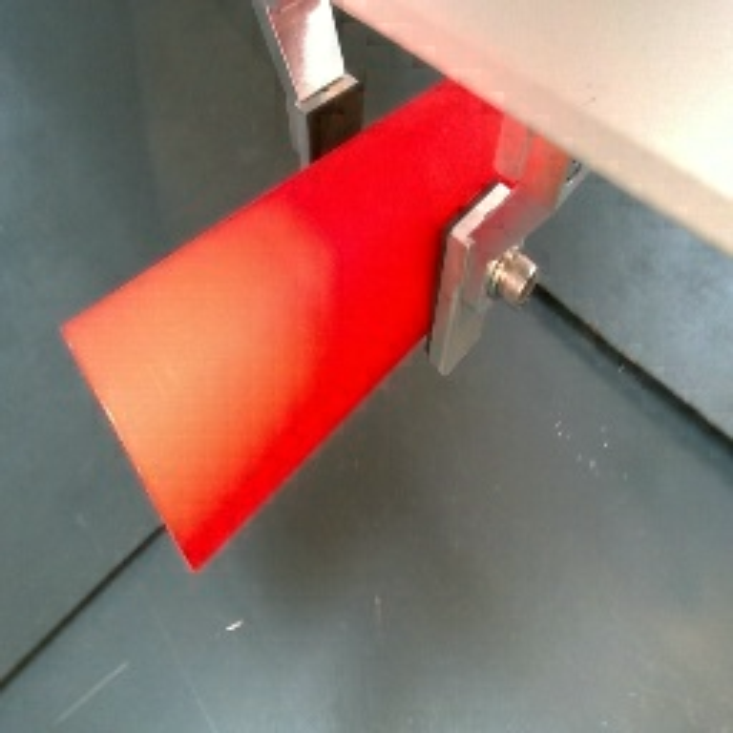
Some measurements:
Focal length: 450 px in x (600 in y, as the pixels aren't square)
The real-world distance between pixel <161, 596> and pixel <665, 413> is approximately 27.4 cm.
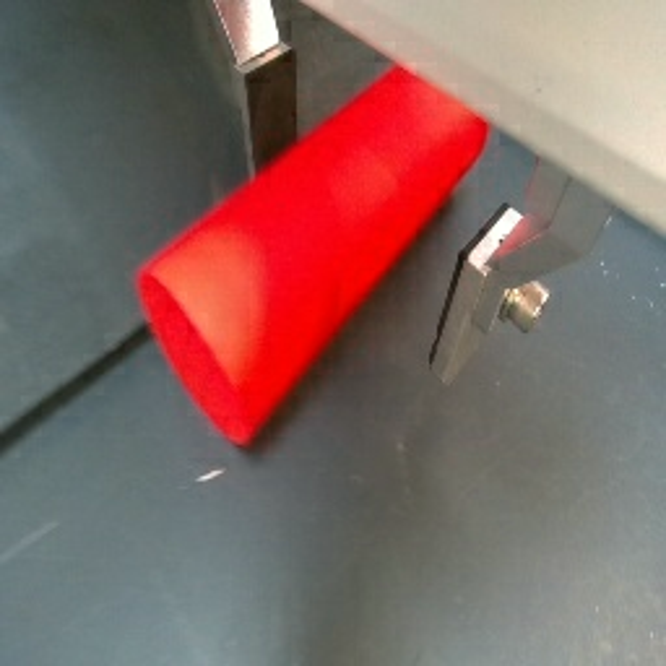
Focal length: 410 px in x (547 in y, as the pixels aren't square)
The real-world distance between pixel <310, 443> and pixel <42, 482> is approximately 8.7 cm.
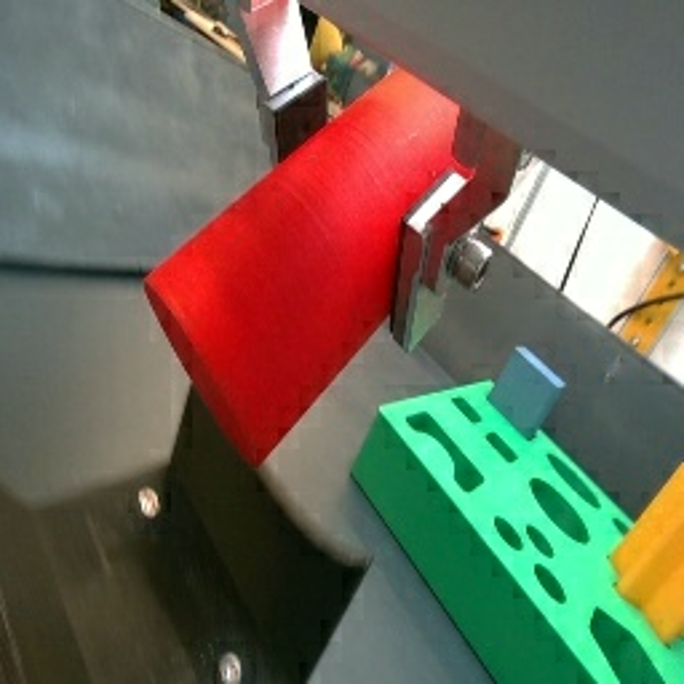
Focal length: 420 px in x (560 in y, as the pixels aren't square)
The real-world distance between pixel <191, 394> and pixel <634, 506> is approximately 48.8 cm.
